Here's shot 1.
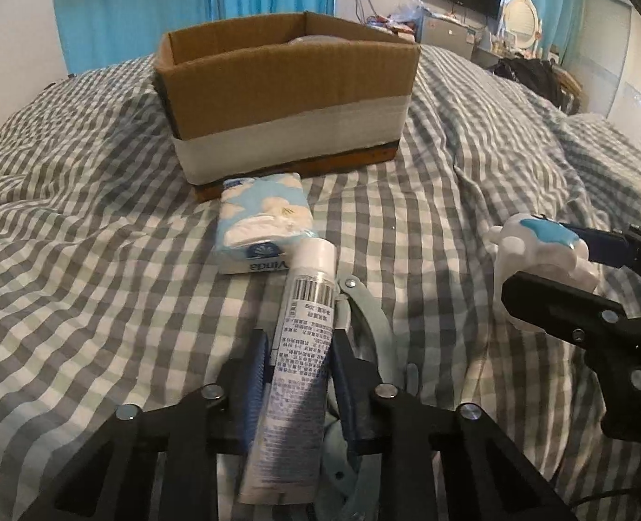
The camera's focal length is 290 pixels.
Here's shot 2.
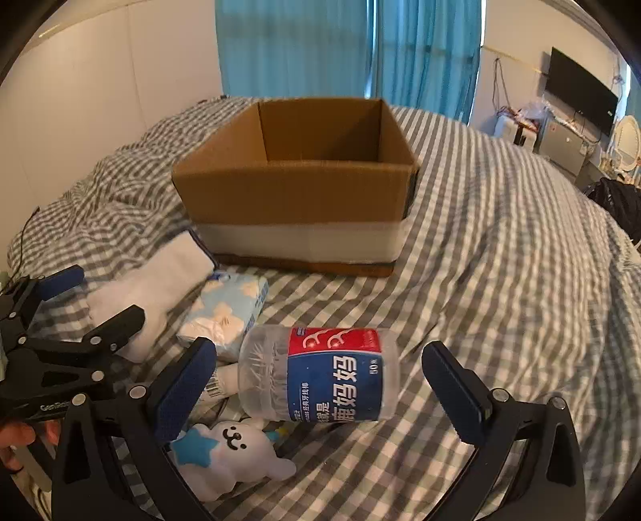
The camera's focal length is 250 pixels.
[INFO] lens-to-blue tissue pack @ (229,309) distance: 16.6 centimeters
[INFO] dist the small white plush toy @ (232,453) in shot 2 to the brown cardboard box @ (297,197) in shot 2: 15.6 centimeters
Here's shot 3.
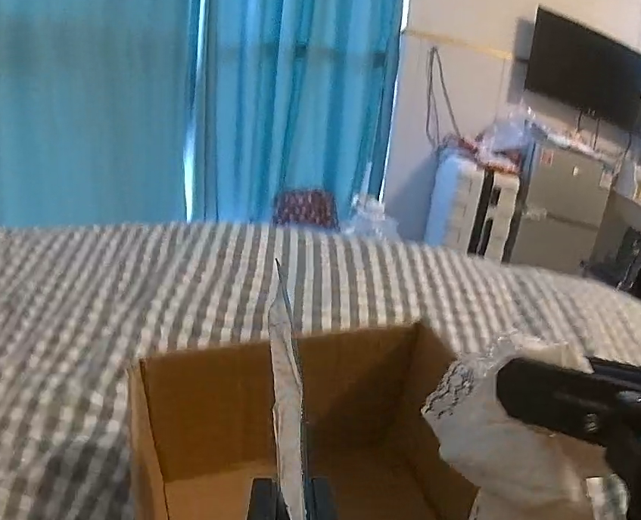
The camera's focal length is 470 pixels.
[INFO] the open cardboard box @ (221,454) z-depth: 27.5 centimeters
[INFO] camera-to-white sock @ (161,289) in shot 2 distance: 16.1 centimeters
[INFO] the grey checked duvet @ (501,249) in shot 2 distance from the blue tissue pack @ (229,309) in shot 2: 25.8 centimeters
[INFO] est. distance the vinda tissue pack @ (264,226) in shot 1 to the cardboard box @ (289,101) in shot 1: 8.5 centimeters
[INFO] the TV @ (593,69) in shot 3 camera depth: 176.8 centimeters
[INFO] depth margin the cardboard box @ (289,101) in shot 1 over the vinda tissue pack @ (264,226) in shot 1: 2.1 centimeters
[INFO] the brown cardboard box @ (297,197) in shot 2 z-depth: 15.4 centimeters
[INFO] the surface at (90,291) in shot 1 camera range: 13.0 centimeters
